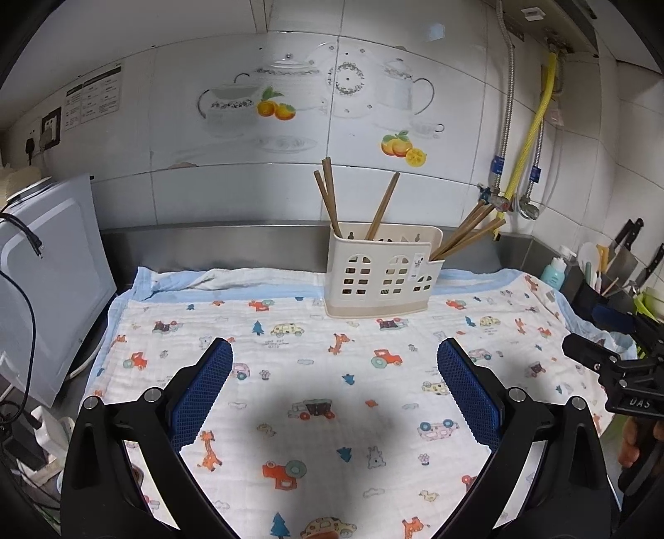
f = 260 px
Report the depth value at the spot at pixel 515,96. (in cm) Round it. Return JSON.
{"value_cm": 39}
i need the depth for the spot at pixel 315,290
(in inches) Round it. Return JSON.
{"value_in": 19}
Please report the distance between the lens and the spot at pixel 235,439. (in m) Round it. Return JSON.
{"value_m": 0.22}
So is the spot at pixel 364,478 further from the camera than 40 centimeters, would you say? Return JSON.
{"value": false}
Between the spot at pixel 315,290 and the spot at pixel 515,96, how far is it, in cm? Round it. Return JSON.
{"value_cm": 66}
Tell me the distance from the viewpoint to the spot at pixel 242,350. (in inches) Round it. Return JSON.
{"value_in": 13}
